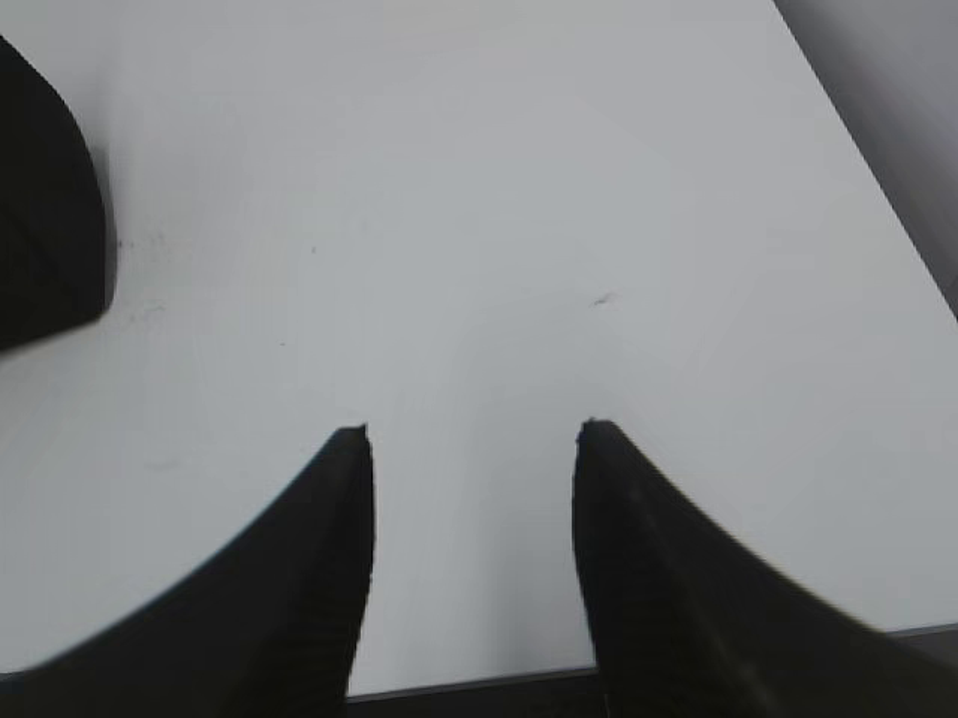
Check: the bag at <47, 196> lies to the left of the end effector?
Yes
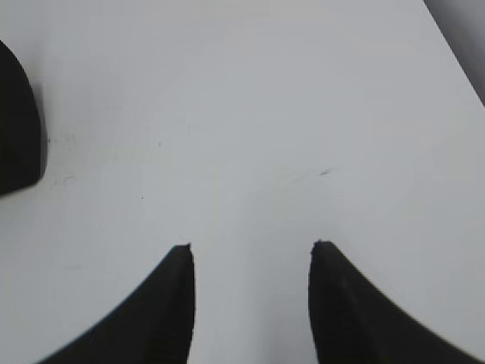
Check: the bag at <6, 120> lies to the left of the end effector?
Yes
